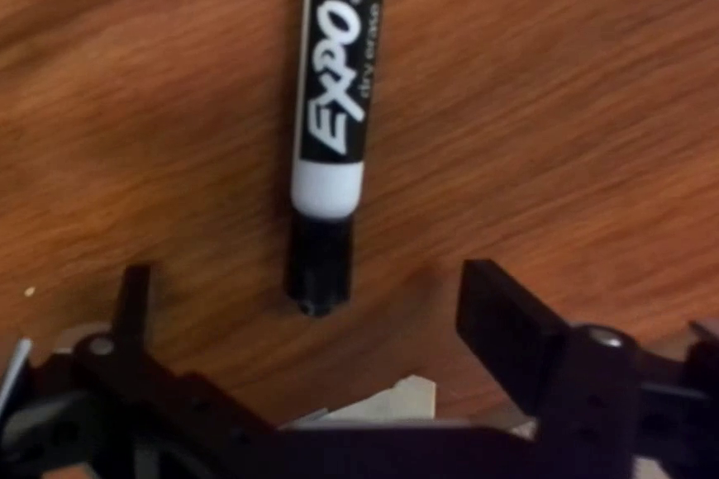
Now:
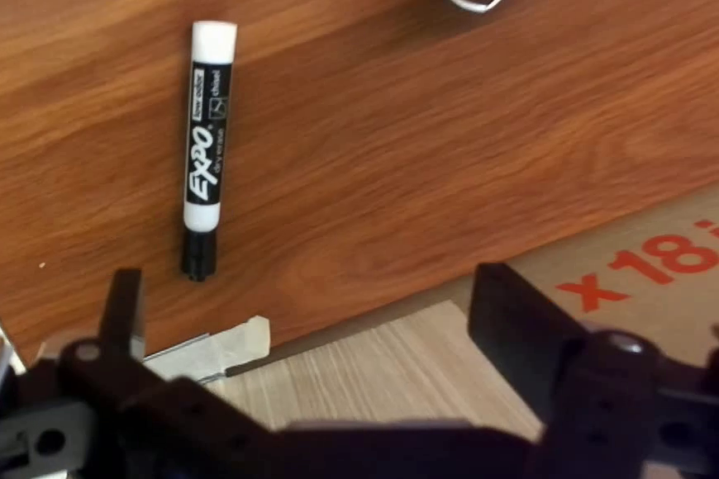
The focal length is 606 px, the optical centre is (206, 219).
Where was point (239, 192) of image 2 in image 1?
[391, 146]
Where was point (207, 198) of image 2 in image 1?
[343, 150]
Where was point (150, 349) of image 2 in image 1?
hidden
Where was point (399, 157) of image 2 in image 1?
[683, 75]
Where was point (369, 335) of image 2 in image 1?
hidden
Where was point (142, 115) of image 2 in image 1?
out of view
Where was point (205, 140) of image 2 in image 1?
[345, 29]
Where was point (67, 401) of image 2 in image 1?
on the gripper
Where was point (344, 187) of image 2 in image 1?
[578, 136]
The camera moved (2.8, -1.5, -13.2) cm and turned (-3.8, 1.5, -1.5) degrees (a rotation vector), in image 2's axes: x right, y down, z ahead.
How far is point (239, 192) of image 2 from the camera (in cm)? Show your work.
In image 1: (391, 146)
Lens distortion: small
Without the rotation = (391, 146) rotated by (3.8, -1.5, 1.5) degrees = (378, 110)
Disparity in x = 378 - 239 = 139 px
Pixels from centre = 378 - 206 = 172 px
Depth = (focal length * move right - pixels from centre * move ahead) / disparity = (606 * 2.8 - 172 * (-13.2)) / 139 = (1696.8 - (-2270.4)) / 139 = 3967.2 / 139 = 28.5 cm
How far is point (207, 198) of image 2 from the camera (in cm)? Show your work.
In image 1: (343, 150)
Lens distortion: small
Without the rotation = (343, 150) rotated by (3.8, -1.5, 1.5) degrees = (330, 113)
Disparity in x = 330 - 207 = 123 px
Pixels from centre = 330 - 206 = 124 px
Depth = (focal length * move right - pixels from centre * move ahead) / disparity = (606 * 2.8 - 124 * (-13.2)) / 123 = (1696.8 - (-1636.8)) / 123 = 3333.6 / 123 = 27.1 cm
